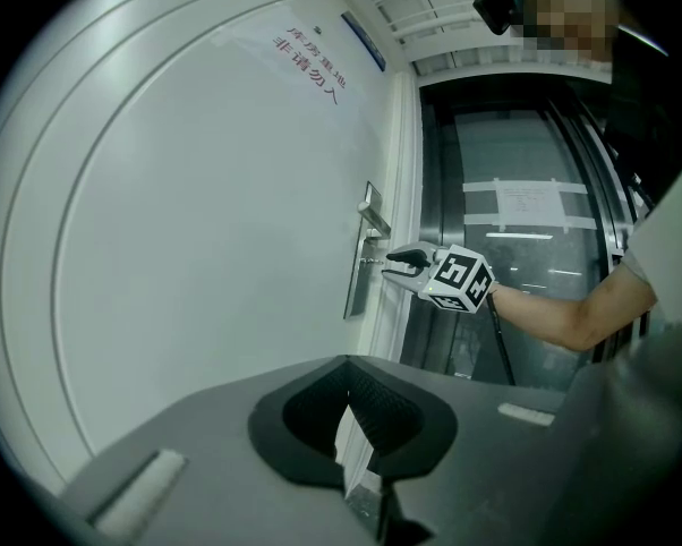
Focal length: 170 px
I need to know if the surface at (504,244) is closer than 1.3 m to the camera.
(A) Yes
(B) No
(A)
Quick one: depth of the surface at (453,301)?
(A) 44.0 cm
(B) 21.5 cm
(B)
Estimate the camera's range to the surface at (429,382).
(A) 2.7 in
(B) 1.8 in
(A)
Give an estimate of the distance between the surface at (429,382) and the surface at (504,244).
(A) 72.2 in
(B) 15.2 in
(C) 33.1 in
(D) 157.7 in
(C)
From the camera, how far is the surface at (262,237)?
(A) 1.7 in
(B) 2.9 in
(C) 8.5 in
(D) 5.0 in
(C)
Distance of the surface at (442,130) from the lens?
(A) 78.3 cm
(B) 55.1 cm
(A)
